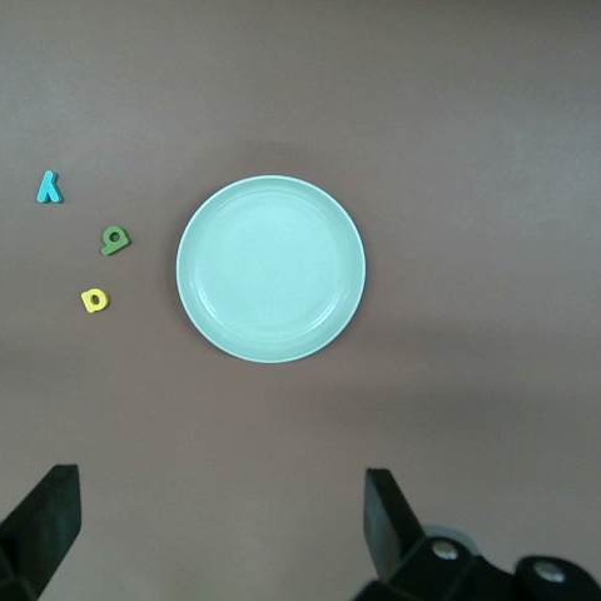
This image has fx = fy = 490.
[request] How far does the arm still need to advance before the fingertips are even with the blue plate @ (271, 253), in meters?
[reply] 0.373 meters from the fingertips.
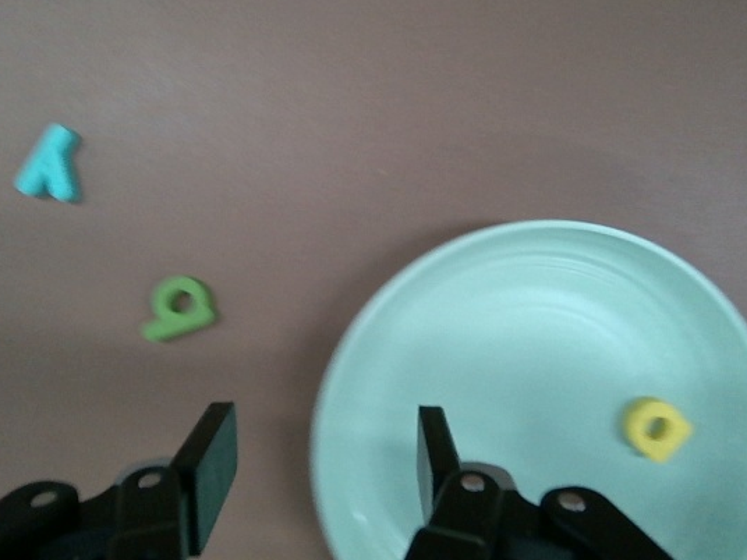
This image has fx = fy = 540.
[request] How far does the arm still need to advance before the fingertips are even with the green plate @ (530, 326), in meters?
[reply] 0.083 meters from the fingertips.
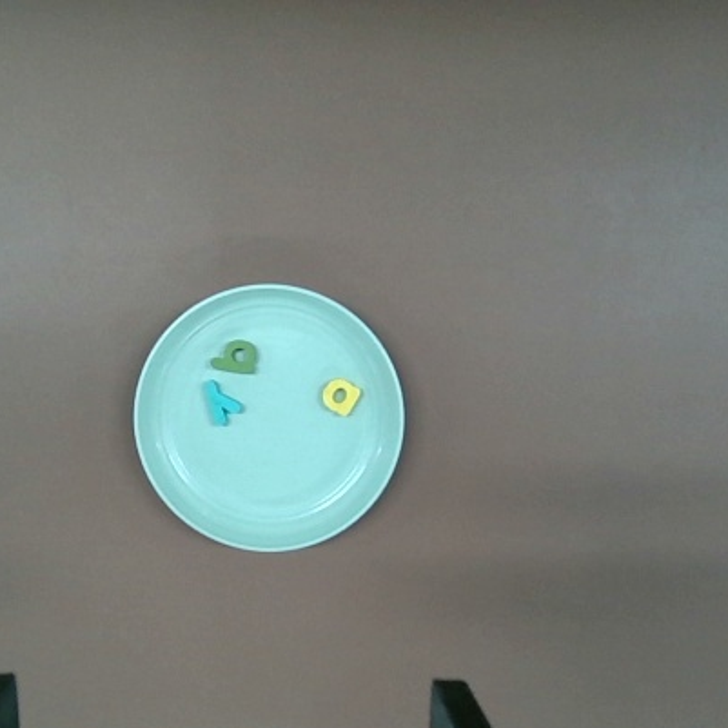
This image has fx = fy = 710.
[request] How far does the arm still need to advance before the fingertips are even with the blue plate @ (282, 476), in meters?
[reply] 0.381 meters from the fingertips.
